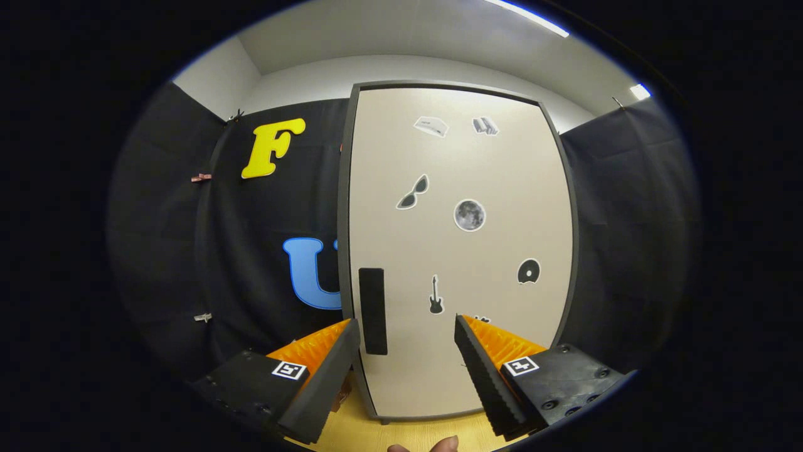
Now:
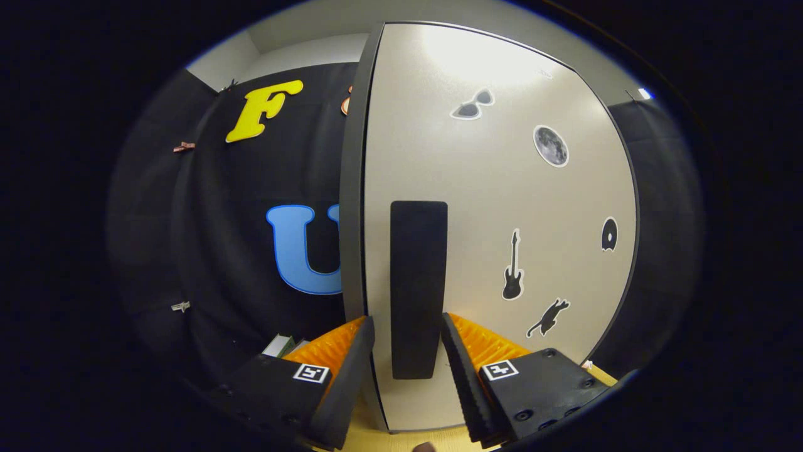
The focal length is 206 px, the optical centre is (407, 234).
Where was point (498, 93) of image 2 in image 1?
[433, 178]
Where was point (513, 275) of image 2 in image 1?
[435, 300]
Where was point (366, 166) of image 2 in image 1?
[348, 243]
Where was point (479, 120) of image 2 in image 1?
[414, 208]
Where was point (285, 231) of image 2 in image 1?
[299, 259]
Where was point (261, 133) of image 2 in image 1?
[273, 172]
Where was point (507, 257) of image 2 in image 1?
[430, 290]
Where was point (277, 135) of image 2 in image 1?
[287, 173]
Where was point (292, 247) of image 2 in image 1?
[305, 271]
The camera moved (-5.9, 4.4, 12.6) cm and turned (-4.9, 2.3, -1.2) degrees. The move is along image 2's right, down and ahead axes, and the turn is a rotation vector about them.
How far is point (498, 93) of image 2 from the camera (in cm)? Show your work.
In image 1: (433, 178)
Lens distortion: too large to triangulate
Depth by eye: about 13.2 cm
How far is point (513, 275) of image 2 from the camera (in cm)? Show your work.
In image 1: (435, 300)
Lens distortion: too large to triangulate
Depth by eye: about 14.6 cm
